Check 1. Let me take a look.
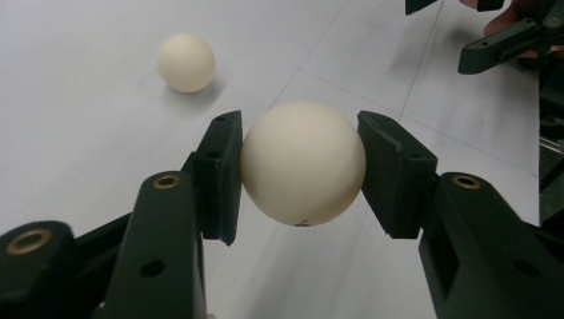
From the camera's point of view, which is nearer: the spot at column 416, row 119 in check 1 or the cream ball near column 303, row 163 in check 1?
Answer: The cream ball near column 303, row 163 in check 1.
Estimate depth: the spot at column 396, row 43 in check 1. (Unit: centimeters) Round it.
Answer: Approx. 28 cm.
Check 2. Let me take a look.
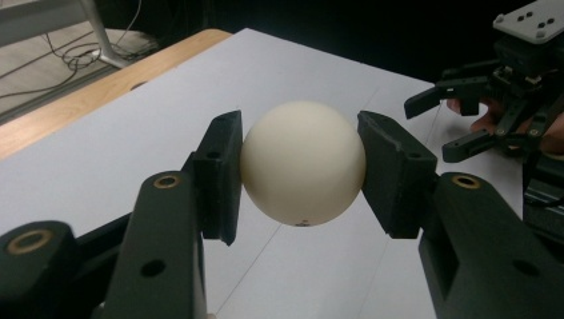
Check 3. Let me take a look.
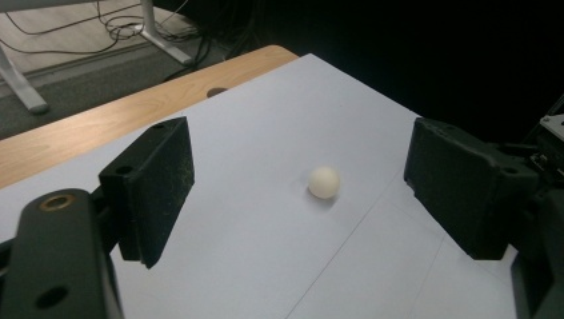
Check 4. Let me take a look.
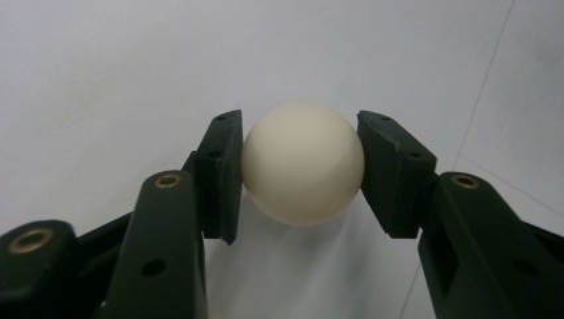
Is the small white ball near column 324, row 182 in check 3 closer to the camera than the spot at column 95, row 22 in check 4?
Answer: Nope.
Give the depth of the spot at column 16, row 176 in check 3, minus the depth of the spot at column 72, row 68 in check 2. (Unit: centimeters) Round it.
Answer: -146 cm.
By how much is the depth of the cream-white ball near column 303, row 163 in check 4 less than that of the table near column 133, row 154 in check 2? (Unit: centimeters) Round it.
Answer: 26 cm.
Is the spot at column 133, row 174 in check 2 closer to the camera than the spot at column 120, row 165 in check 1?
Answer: Nope.
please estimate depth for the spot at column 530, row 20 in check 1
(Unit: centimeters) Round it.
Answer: Approx. 18 cm.
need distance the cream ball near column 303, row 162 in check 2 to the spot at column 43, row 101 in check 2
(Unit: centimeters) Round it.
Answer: Approx. 197 cm.
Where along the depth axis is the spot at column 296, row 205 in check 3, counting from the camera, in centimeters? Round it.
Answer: Approx. 36 cm.
